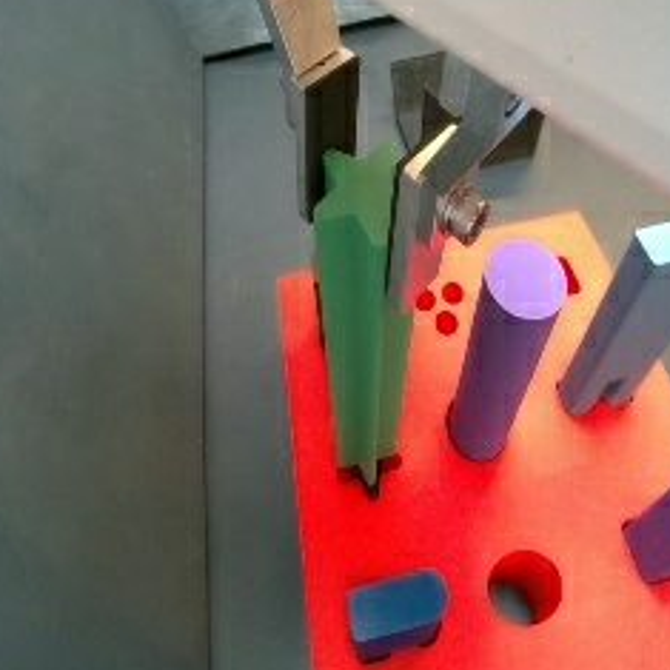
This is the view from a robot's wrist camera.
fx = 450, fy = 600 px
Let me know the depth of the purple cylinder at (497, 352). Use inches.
7.5
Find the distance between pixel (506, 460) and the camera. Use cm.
25.3
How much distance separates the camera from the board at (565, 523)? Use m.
0.235
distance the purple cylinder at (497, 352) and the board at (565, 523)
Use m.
0.098
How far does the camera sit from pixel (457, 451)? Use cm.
25.7
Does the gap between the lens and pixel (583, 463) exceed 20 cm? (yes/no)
yes
